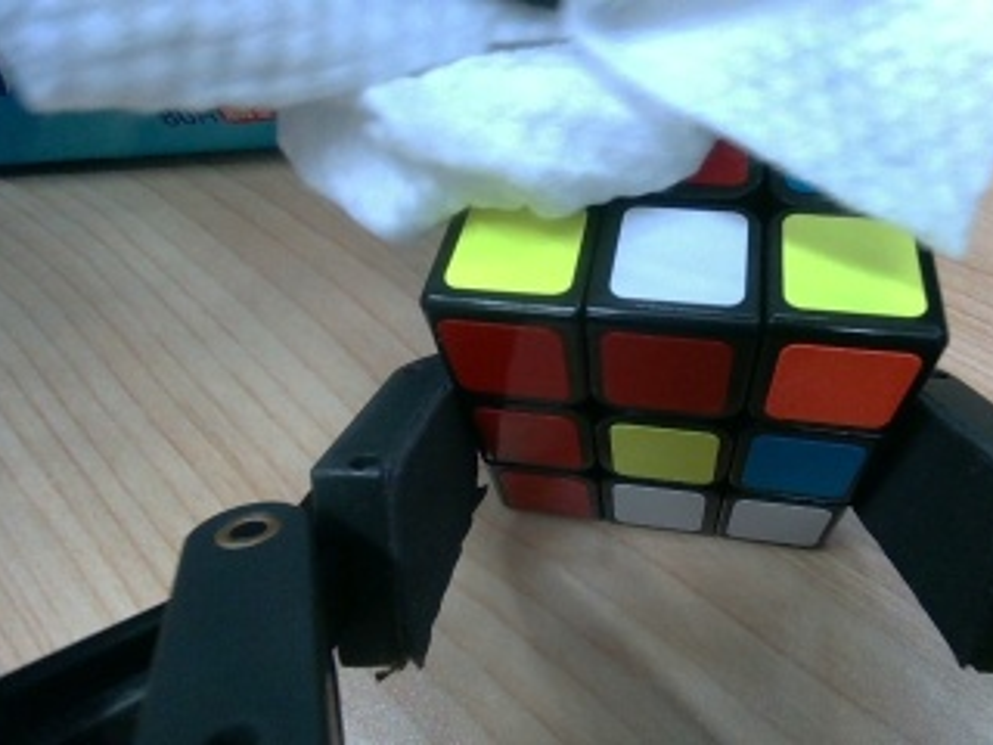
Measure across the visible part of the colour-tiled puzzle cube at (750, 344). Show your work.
Actual span ≈ 5.0 cm
Edges: (422, 301), (930, 369)
Span in pixels = √((930 − 422)² + (369 − 301)²) = 513 px
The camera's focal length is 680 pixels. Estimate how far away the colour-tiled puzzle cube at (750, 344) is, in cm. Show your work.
Distance = focal length × actual span ÷ span in pixels = 680 × 5.0 ÷ 513 = 6.6 cm
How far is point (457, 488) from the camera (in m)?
0.082
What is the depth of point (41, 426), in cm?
13.5
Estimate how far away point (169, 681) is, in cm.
4.4
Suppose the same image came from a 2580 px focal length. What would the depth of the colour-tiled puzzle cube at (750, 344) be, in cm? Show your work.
Distance = focal length × actual span ÷ span in pixels = 2580 × 5.0 ÷ 513 = 25.1 cm
